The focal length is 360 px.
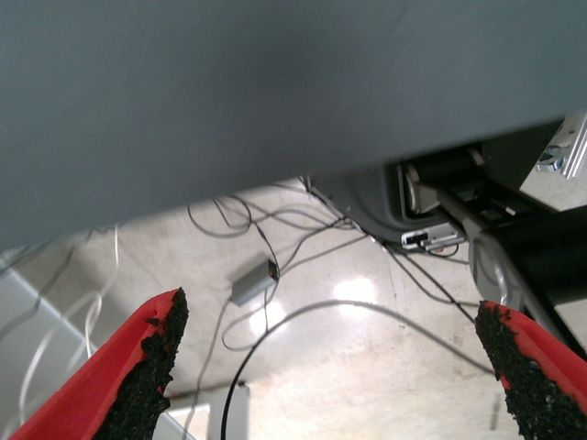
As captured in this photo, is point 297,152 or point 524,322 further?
point 297,152

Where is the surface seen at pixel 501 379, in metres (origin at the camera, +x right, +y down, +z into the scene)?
(0.047, 0.036, 0.083)

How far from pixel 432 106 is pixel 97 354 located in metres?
0.196

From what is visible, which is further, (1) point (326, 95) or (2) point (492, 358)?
(1) point (326, 95)

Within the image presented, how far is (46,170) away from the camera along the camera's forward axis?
7.85 inches

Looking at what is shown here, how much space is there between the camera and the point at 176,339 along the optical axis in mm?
84

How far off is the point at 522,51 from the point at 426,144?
0.214 feet

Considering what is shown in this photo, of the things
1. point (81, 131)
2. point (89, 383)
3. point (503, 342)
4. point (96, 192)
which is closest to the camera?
point (89, 383)

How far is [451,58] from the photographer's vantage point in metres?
0.184

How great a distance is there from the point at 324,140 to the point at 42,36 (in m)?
0.144

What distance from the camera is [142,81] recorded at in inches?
6.98

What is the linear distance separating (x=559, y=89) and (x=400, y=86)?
9.4cm

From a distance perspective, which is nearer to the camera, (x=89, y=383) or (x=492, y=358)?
(x=89, y=383)

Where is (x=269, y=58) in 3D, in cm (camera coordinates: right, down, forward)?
(-1.5, -8.3, 17.7)

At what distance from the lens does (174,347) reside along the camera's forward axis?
0.082 metres

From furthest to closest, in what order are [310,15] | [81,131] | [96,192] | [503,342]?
[96,192]
[81,131]
[310,15]
[503,342]

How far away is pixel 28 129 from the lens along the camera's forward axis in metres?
0.186

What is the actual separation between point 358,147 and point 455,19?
0.078 m

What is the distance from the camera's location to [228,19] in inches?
6.50

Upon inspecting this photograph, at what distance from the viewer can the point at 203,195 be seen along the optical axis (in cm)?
21.9

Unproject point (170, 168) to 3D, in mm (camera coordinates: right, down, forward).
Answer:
(-75, -33, 206)

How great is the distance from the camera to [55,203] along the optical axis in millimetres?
212

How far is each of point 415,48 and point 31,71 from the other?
0.616 feet
